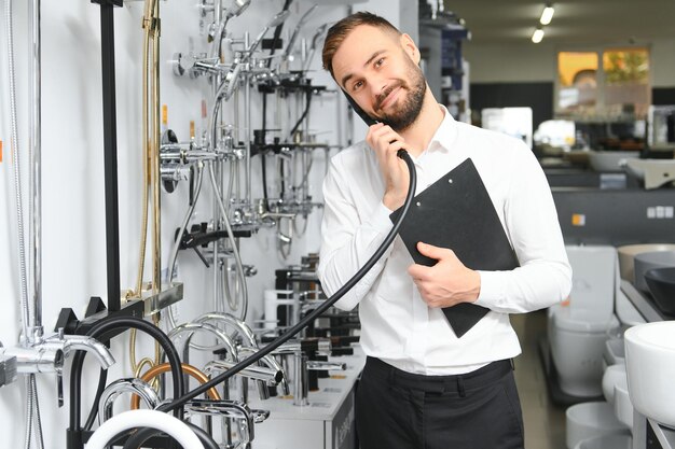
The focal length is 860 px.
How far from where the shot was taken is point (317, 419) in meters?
2.46

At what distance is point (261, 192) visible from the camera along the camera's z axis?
3.43 metres

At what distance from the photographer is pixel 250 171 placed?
123 inches

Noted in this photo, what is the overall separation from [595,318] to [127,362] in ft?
11.4

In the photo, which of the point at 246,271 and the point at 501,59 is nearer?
the point at 246,271

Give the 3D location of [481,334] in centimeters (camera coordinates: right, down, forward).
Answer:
(29, 22, 170)

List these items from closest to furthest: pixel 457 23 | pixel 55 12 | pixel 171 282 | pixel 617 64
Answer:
pixel 55 12 → pixel 171 282 → pixel 457 23 → pixel 617 64

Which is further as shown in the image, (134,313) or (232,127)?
(232,127)

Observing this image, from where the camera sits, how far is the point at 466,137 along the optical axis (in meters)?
1.77

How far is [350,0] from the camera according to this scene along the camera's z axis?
12.0 feet

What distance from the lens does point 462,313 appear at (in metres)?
1.70

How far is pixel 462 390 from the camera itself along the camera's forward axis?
5.56 ft

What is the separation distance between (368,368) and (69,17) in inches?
38.6

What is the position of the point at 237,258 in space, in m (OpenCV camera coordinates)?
(-0.31, 0.11, 2.64)

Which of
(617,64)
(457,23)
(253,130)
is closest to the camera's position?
(253,130)

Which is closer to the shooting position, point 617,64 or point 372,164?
point 372,164

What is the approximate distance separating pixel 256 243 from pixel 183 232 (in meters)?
0.96

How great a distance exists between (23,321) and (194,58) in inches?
44.4

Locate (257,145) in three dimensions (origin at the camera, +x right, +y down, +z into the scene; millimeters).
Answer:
(-306, -299, 3254)

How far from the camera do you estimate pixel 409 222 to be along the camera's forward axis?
1.66m

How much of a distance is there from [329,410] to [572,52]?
13420 millimetres

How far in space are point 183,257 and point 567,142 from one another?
502 inches

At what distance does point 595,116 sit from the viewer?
14.6 metres
